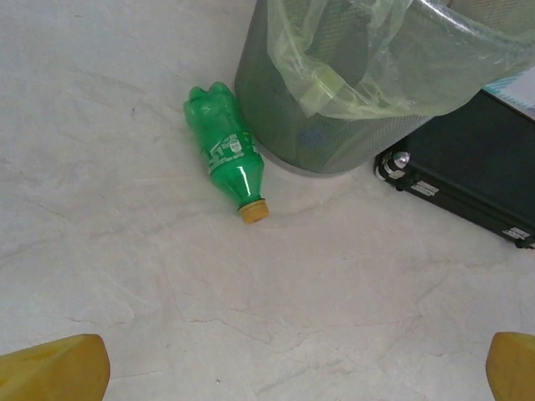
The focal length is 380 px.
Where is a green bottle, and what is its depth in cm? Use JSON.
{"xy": [225, 149], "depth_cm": 39.8}
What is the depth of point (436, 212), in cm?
55.9
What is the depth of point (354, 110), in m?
0.33
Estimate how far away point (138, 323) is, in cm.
36.8
